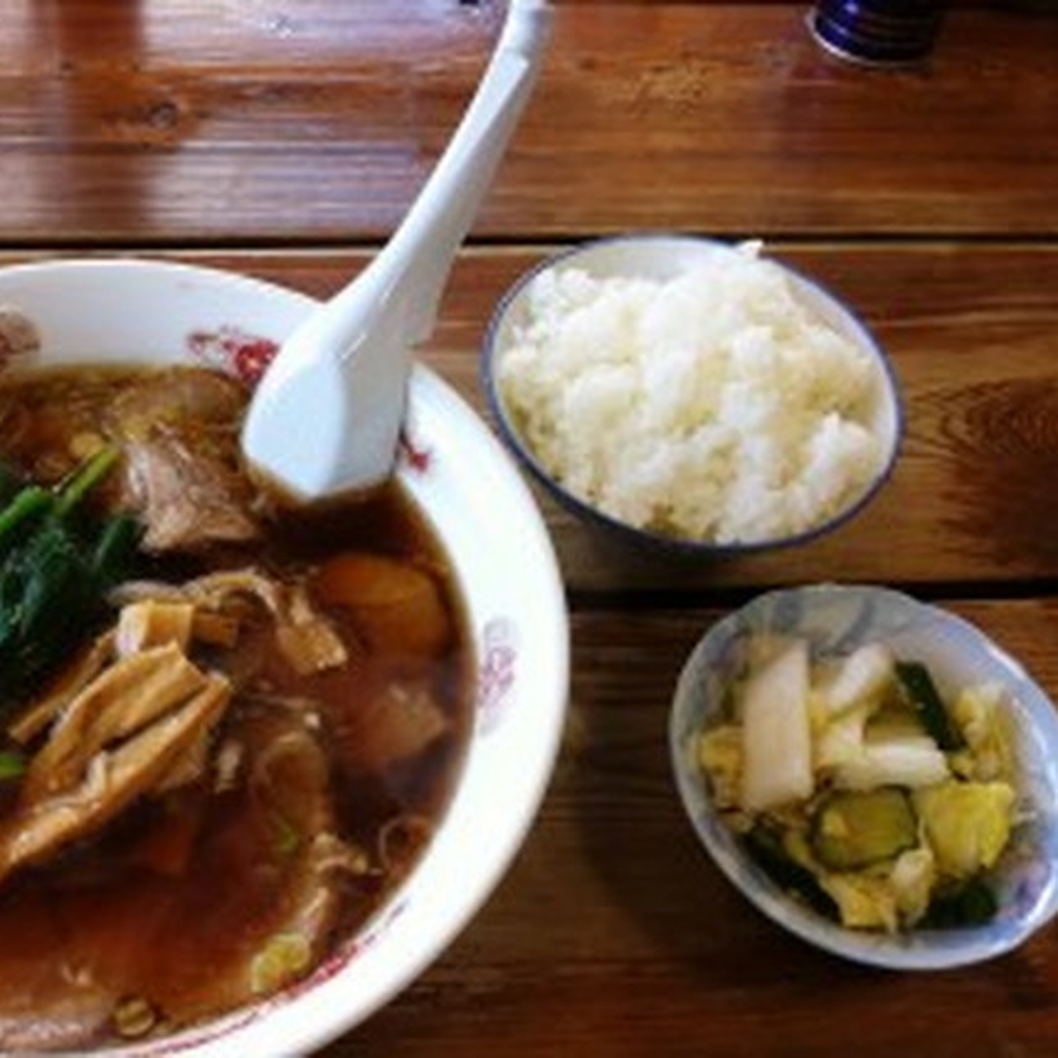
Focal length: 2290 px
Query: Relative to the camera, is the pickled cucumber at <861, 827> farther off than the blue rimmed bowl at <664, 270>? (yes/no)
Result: no
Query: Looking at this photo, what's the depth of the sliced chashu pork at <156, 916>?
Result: 56.3 cm
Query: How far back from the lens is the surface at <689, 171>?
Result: 77.7 cm
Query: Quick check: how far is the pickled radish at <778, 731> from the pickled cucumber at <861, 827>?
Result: 3.1 cm
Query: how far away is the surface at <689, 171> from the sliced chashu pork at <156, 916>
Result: 34.4 cm
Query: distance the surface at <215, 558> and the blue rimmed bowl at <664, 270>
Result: 17.2 cm
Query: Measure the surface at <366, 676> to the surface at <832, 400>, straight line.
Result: 15.5 cm
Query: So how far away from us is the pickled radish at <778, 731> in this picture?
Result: 57.6 cm
